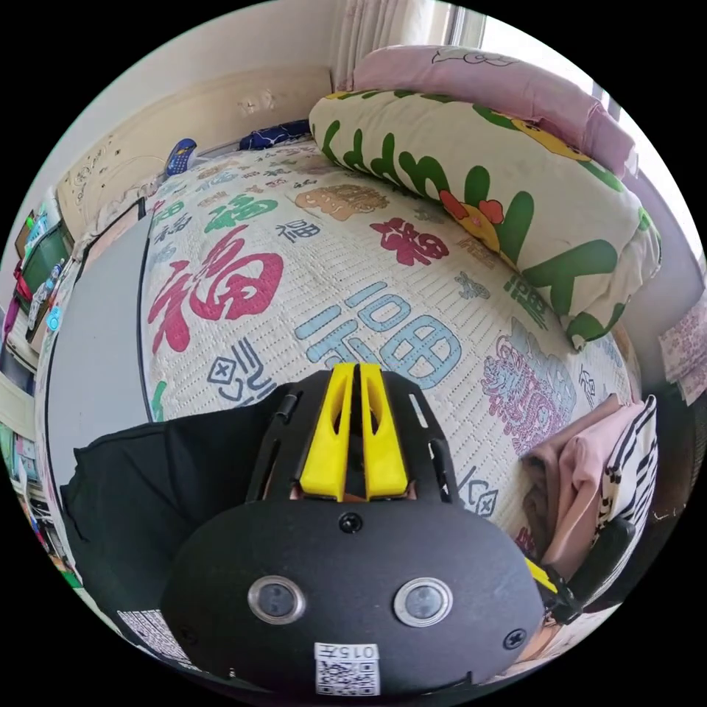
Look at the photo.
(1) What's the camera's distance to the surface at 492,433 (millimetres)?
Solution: Roughly 252 millimetres from the viewpoint.
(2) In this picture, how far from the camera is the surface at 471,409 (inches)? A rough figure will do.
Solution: Roughly 10 inches.
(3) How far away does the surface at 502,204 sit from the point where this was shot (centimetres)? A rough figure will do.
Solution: 31 centimetres, roughly.
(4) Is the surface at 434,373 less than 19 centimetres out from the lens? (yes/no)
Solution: no
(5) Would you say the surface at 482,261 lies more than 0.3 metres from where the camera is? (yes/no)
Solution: yes
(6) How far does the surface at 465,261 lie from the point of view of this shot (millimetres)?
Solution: Estimated at 417 millimetres.
